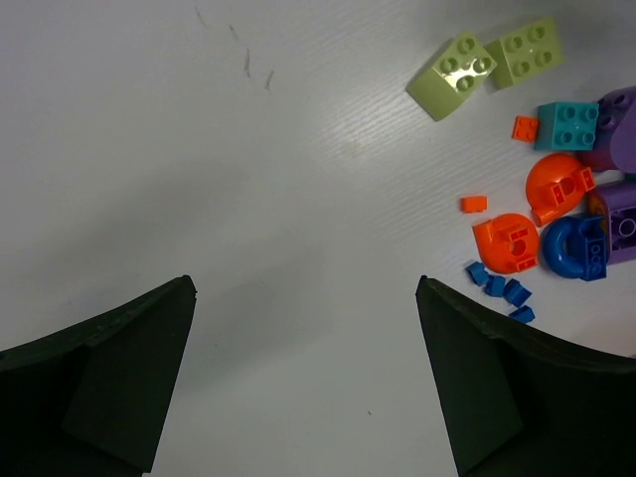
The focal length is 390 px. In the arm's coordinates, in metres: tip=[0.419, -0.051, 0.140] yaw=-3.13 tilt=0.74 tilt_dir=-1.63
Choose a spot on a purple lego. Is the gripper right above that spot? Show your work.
Purple lego: pixel (612, 153)
Where the gripper would land: (300, 241)
Offset right in the picture ≈ 0.209 m
Offset up in the picture ≈ 0.060 m
Picture right, in the arm's axes = (cos(yaw), sin(yaw)) = (cos(-3.13), sin(-3.13)) = (-1.000, -0.012)
Picture up, in the arm's axes = (-sin(yaw), cos(yaw)) = (0.012, -1.000)
Move = offset right × picture right + offset up × picture up = 0.209 × (-1.000, -0.012) + 0.060 × (0.012, -1.000) = (-0.208, -0.063) m
Goal = tip + move = (0.419, -0.051) + (-0.208, -0.063) = (0.211, -0.114) m
Distance to move = √((-0.208)² + (-0.063)²) = 0.217 m
Lined up (within 0.02 m)? 0.217 ≥ 0.02, so no
